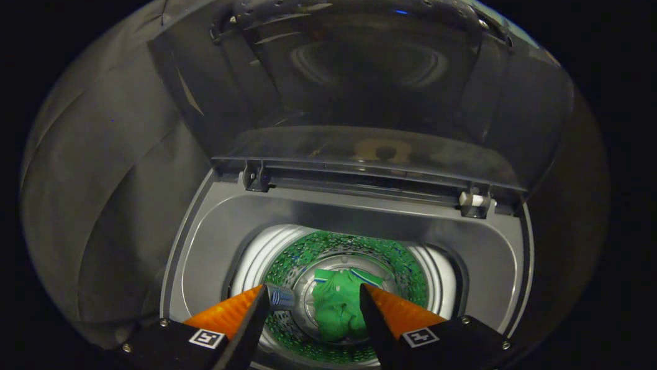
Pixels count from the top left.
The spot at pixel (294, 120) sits 6.4 inches from the camera.
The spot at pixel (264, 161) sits 8.0 inches from the camera.
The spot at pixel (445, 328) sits 2.3 inches from the camera.
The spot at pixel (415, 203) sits 7.2 inches from the camera.
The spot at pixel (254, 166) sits 8.3 inches from the camera.
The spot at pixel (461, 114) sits 4.7 inches from the camera.
